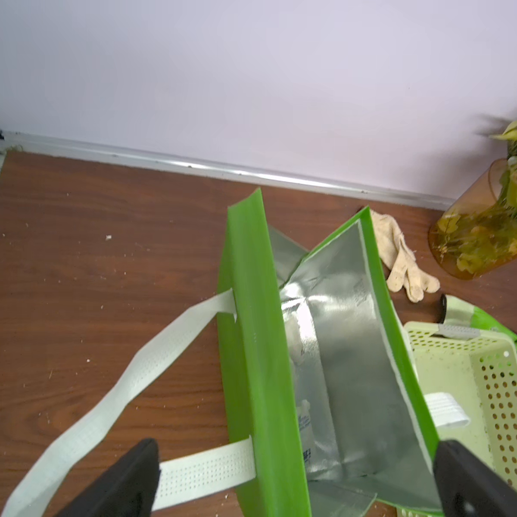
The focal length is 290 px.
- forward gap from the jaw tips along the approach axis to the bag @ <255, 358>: 0.081m
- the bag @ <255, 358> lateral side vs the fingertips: left
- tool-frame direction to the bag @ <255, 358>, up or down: down
